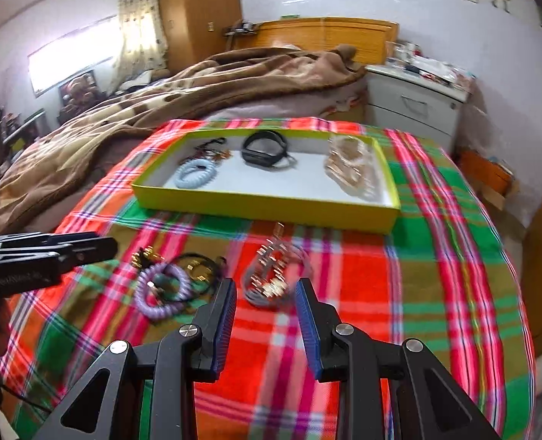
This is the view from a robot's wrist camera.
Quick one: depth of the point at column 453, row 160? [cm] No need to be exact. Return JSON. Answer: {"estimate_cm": 79}
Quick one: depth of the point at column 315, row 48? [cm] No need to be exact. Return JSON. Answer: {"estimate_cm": 120}
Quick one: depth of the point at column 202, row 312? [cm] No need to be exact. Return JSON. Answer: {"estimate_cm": 9}
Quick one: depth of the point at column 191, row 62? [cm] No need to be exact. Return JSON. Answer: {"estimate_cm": 162}
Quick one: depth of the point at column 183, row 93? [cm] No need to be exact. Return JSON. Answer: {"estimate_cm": 80}
